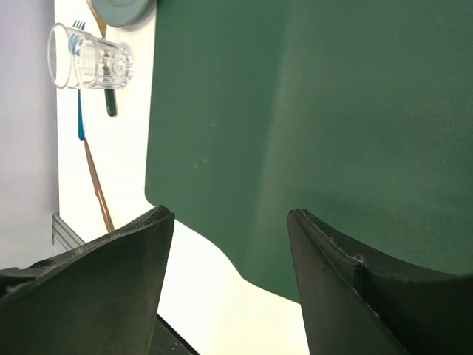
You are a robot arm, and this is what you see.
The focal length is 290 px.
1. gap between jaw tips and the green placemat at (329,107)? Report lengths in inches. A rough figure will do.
6
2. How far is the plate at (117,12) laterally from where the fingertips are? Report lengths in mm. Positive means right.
-168
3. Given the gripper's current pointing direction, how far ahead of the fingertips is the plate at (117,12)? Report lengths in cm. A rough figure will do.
35
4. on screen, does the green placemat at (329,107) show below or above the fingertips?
above
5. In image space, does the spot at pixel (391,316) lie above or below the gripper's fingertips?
below
